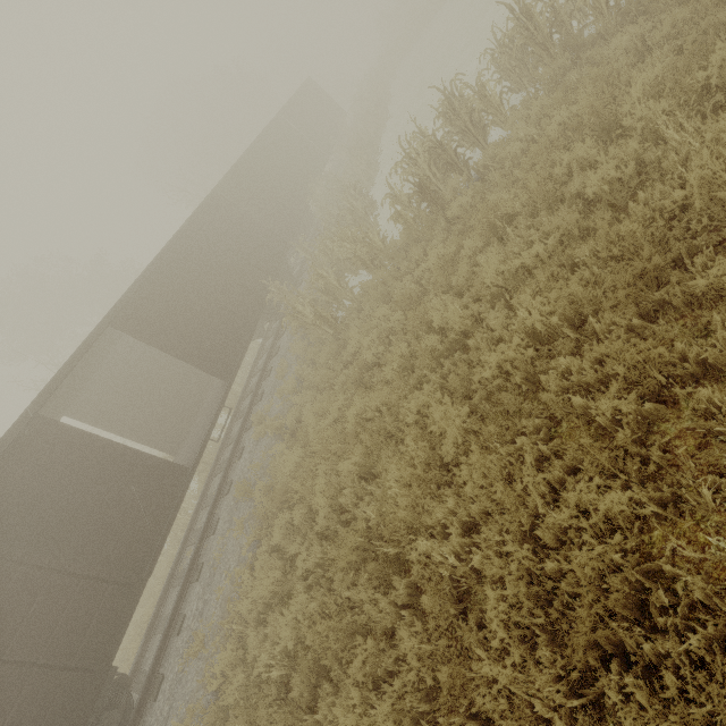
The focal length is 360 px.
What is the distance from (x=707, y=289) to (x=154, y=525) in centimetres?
1014

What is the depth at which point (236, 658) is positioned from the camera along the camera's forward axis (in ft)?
20.0

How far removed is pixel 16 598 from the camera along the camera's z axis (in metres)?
6.39

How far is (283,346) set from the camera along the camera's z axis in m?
13.2

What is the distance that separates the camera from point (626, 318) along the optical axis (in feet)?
12.1

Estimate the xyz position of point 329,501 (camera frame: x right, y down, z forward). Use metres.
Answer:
(-0.57, 2.35, 6.15)

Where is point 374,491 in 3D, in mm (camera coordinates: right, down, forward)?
(194, 2099, 5918)

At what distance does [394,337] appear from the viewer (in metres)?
7.63

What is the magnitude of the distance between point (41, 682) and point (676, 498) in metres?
9.60

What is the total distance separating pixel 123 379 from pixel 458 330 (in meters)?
11.9

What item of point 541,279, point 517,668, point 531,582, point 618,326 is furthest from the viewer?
point 541,279

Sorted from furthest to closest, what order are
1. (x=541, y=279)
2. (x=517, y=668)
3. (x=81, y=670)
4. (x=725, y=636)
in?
(x=81, y=670)
(x=541, y=279)
(x=517, y=668)
(x=725, y=636)

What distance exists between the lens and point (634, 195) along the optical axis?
4.74 meters

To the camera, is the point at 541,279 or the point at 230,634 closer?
the point at 541,279

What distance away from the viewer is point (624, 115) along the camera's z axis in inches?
201

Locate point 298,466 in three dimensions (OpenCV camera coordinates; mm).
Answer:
(-1395, 2258, 7898)

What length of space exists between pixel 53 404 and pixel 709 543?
13499 mm

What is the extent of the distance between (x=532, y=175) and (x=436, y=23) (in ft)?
106

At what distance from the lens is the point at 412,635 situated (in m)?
3.85

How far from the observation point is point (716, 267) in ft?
10.0

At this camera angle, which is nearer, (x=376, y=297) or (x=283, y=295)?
(x=376, y=297)

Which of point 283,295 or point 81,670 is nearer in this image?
point 81,670
